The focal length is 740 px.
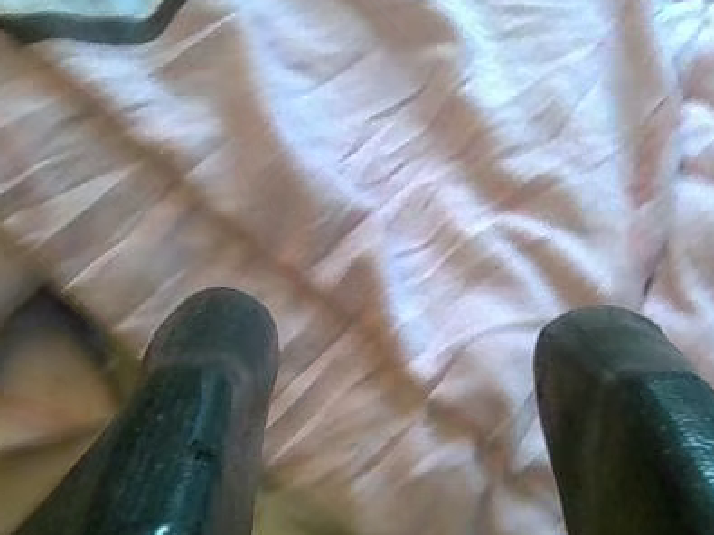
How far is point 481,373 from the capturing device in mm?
239

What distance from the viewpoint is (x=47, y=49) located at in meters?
0.25

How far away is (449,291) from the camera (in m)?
0.26

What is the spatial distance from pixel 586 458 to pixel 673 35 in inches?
10.81

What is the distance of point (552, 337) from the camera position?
3.98 inches

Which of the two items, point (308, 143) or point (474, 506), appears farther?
point (308, 143)

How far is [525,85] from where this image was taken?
0.981 ft

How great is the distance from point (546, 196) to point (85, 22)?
17.6 cm

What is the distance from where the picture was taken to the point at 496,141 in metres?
0.29

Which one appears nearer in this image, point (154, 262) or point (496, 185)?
point (154, 262)

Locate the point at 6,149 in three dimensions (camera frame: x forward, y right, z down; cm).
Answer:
(24.0, -11.5, -3.9)

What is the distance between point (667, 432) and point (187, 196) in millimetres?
206

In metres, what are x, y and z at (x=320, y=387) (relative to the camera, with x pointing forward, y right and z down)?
(0.243, -0.012, 0.040)

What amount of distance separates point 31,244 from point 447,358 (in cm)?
14.2

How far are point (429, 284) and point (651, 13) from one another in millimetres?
163

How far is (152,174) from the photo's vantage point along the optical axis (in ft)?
0.82

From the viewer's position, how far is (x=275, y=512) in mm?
253

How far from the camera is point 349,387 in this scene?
242 millimetres

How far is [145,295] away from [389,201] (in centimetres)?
9.3

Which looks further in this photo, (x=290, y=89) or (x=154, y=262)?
(x=290, y=89)

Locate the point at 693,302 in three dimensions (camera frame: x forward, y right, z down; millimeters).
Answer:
(244, 113, 12)
